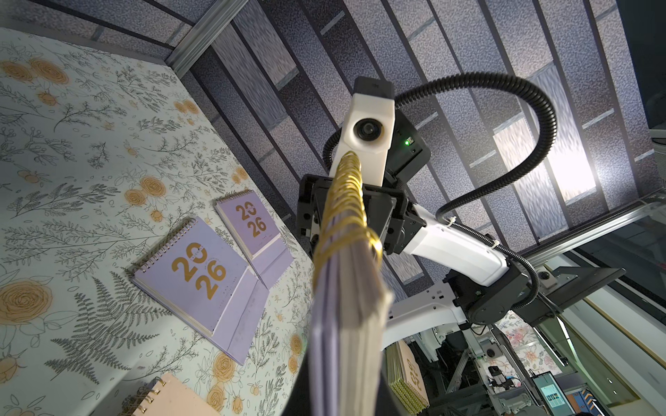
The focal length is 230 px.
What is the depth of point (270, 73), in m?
0.659
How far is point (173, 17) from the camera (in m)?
0.559
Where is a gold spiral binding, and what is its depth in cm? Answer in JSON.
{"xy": [193, 221], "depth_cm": 42.7}
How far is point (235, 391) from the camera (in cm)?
36.1
